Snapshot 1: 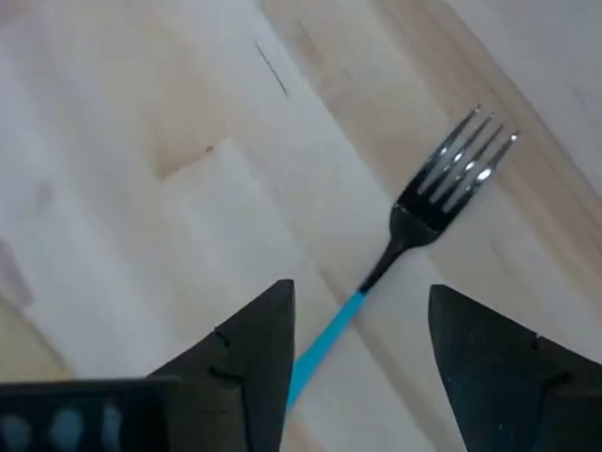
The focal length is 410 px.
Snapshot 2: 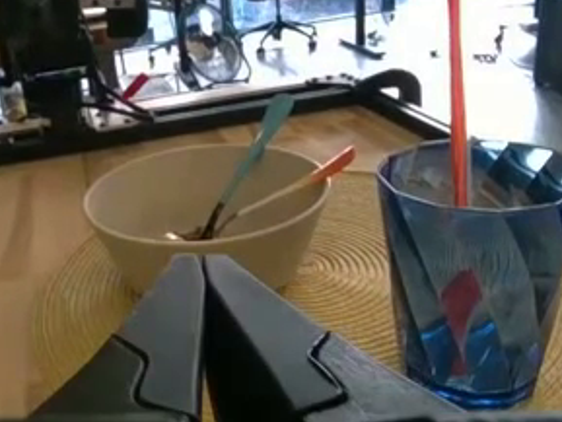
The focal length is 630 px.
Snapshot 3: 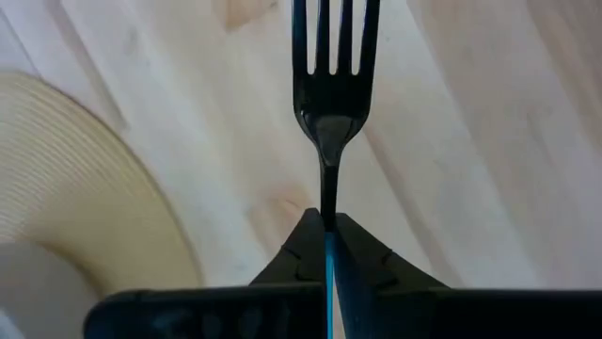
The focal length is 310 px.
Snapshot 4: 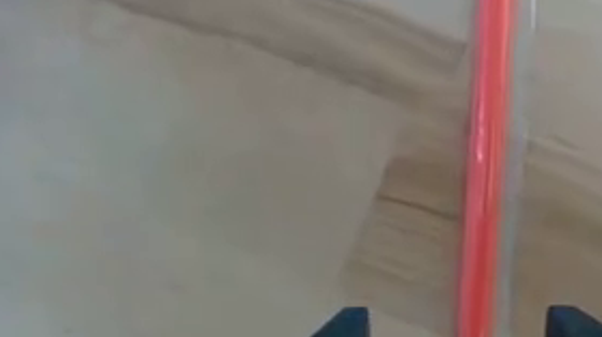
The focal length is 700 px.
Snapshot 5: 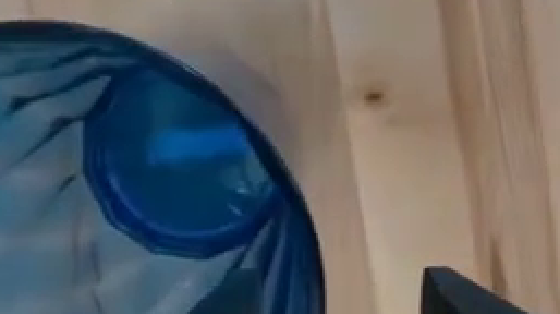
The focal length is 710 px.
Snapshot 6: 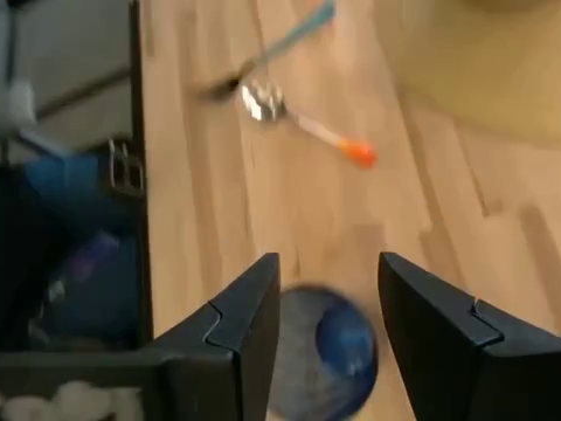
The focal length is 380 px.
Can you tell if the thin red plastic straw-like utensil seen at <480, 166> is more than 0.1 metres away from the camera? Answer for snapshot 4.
Yes
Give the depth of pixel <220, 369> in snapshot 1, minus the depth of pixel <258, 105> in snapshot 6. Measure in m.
-0.379
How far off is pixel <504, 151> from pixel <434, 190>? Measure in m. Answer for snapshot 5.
0.024
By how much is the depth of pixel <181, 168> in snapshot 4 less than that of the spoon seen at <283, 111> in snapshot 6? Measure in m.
0.277
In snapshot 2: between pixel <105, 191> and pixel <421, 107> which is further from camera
pixel <421, 107>
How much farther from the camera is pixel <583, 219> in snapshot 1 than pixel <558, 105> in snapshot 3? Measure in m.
0.030
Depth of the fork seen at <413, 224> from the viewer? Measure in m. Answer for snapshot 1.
0.184
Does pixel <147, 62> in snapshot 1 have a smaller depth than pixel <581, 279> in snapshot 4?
No
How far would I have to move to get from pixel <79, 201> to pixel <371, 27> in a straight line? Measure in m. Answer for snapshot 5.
0.101
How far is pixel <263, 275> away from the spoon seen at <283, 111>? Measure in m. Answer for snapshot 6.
0.359
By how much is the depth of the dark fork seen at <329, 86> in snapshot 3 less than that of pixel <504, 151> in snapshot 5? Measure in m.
0.121
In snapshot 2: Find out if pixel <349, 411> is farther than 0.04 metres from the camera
Yes
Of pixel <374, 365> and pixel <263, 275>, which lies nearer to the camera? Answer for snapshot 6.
pixel <263, 275>
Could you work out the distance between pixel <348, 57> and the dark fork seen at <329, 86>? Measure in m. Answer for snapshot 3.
0.010
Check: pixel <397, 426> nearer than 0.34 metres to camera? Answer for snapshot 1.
Yes
